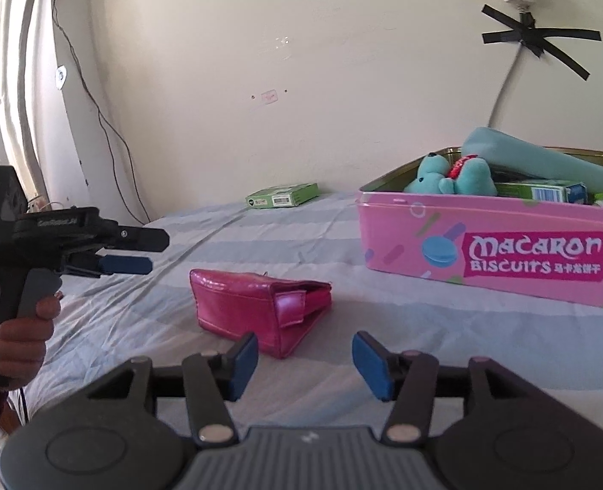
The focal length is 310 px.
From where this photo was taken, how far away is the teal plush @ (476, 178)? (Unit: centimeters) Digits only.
25.3
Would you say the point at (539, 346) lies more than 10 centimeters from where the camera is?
yes
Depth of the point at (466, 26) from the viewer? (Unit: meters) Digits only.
0.379
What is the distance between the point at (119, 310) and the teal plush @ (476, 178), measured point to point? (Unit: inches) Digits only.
16.4
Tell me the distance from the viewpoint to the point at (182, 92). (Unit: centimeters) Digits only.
68.2
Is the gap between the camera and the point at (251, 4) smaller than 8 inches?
no
